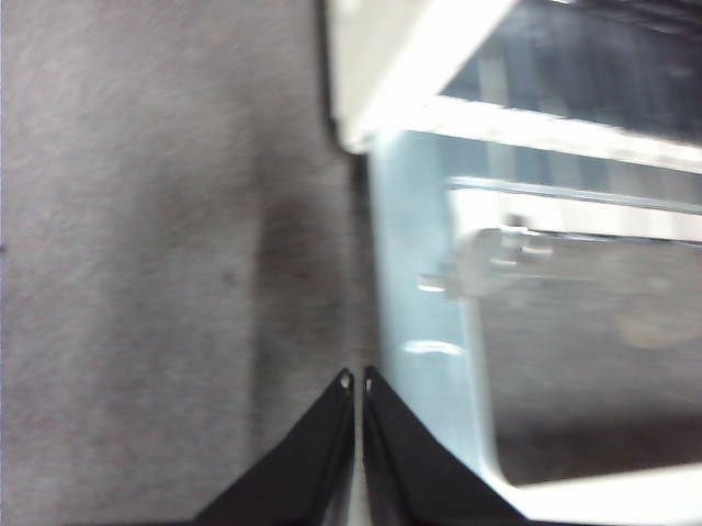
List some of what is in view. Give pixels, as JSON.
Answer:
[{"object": "open door", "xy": [428, 330]}]

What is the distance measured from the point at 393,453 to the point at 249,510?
24 millimetres

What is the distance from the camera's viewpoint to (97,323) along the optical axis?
16.8 cm

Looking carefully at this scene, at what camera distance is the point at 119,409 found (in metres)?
0.16

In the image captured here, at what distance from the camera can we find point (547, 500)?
0.17 m

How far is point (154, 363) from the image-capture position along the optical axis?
0.560ft

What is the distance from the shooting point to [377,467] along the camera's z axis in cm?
8.6

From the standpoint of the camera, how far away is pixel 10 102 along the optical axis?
177mm

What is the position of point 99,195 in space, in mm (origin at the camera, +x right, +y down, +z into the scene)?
(-93, -24, 179)

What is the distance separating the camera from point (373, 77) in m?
0.16

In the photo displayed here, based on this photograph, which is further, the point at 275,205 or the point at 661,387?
the point at 661,387

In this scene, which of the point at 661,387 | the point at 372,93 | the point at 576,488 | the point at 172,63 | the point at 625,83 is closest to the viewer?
the point at 372,93

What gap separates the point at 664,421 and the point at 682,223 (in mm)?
113

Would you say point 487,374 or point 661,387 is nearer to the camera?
point 487,374

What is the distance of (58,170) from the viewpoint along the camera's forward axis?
0.18m

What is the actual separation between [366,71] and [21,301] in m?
0.14

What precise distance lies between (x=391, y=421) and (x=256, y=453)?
10.0 centimetres

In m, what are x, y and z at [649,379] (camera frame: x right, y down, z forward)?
(0.140, 0.056, 0.242)
